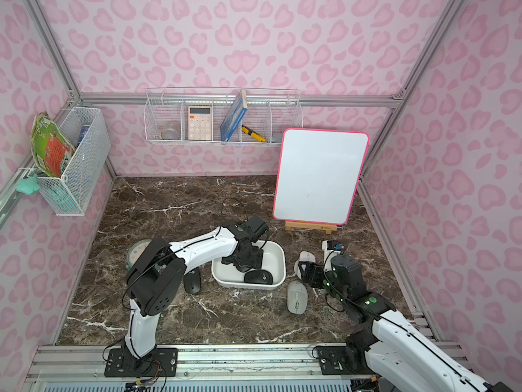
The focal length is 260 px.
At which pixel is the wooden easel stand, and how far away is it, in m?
(289, 224), 1.015 m
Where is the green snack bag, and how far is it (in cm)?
(51, 148), 75.7 cm
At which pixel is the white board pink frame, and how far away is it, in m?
(318, 175), 0.924 m
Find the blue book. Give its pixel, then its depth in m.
(231, 121), 0.914 m
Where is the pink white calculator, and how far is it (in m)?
(200, 125), 0.968 m
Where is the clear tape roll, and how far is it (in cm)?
(168, 134), 99.2 cm
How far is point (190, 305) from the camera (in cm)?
85.5
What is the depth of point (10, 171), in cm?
69.0
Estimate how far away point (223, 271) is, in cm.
91.6
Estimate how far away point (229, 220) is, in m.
1.07
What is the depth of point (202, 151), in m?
1.18
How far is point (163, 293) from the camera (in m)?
0.48
